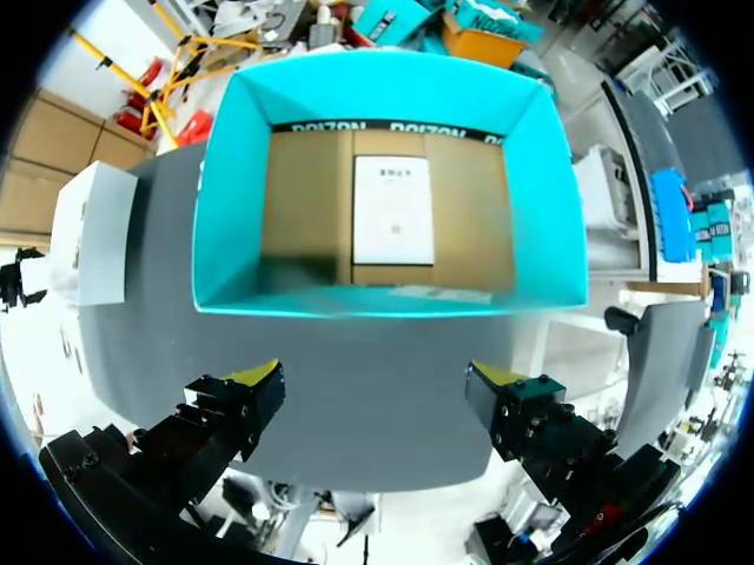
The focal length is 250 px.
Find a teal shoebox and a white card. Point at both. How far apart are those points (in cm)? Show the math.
Teal shoebox: at (223, 200), depth ~ 23.3 cm
White card: at (392, 208), depth ~ 34.5 cm
Offset across the image ~ 19.6 cm
Depth offset = 34.5 - 23.3 = 11.2 cm
Distance = sqrt(offset across the image**2 + depth offset**2) = sqrt(19.6**2 + 11.2**2) = 22.6 cm
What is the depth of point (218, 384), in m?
0.075
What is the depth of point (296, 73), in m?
0.214
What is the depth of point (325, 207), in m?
0.344
